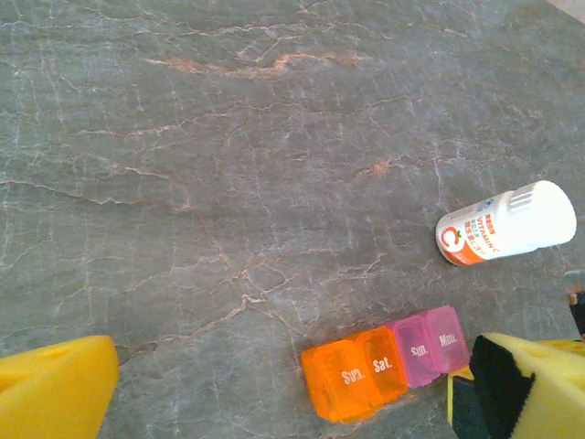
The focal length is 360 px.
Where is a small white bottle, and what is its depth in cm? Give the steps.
Pixel: (528, 219)
Opposite edges: (497, 195), (512, 255)
Size in pixels = √((512 - 497)² + (255 - 195)²) = 62 px
Real size ≈ 4.1 cm
Depth = focal length · real size / size in pixels = 360 · 4.1 / 62 = 23.8 cm
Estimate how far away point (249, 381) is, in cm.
20.3
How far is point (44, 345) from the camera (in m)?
0.171
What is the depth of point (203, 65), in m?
0.250
